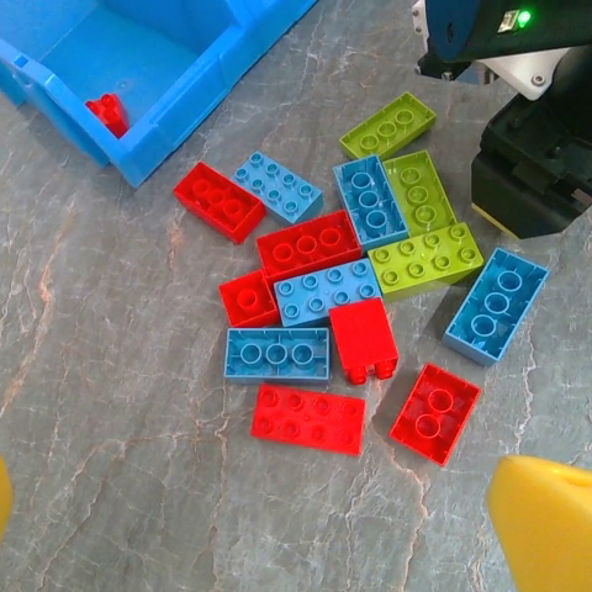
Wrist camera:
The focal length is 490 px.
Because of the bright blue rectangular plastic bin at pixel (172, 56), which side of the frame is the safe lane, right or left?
Right
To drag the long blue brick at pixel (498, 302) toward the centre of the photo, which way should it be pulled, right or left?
Left
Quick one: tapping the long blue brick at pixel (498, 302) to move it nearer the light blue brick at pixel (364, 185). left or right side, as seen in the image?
Right
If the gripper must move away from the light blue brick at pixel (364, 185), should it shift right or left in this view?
Left
